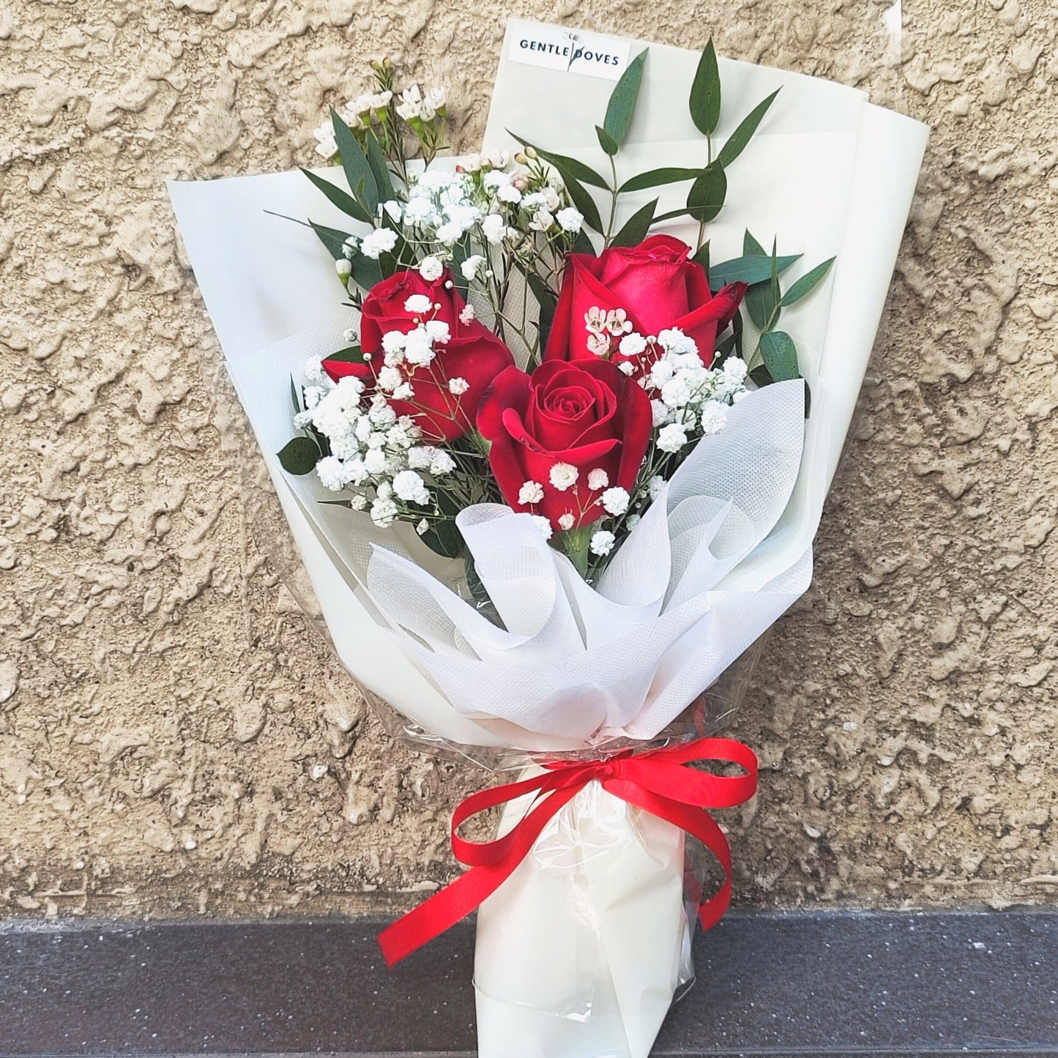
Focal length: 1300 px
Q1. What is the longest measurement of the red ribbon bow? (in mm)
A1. 164

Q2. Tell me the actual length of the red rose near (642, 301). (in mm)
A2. 70

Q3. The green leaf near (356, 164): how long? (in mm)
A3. 45

